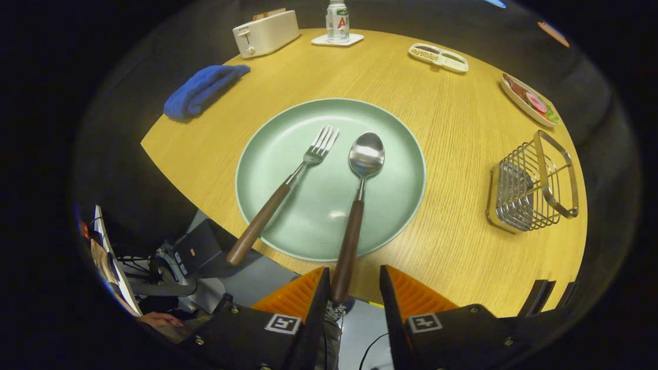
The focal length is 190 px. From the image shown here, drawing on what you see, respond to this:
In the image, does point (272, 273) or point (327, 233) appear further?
point (272, 273)

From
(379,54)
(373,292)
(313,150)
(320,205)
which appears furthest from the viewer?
(379,54)

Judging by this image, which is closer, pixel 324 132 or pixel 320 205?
pixel 320 205

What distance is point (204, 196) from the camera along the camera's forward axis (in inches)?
9.45

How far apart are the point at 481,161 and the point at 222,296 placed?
1.402m

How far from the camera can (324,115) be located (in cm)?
25.7

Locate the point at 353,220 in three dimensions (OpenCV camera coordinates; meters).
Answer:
(0.022, 0.036, 0.169)

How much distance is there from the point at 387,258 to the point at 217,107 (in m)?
0.441

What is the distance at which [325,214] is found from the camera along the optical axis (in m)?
0.199

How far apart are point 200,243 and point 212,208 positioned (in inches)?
24.88

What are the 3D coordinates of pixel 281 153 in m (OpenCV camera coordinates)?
(-0.062, -0.047, 0.239)

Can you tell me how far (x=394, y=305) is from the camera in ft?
0.262

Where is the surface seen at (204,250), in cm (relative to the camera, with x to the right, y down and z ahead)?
(-53.3, 30.2, 64.3)

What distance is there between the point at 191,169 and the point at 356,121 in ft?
0.922

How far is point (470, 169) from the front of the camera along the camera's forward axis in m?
0.201

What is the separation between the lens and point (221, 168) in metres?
0.255

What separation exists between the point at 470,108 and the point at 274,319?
40.6 cm

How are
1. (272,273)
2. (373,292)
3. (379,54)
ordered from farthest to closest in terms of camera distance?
(272,273) → (379,54) → (373,292)

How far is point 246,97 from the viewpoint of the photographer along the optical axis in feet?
1.083

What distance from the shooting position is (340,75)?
1.061 ft

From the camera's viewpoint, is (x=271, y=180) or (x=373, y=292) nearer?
(x=373, y=292)

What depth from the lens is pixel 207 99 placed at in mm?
317

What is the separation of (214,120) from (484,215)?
1.558ft
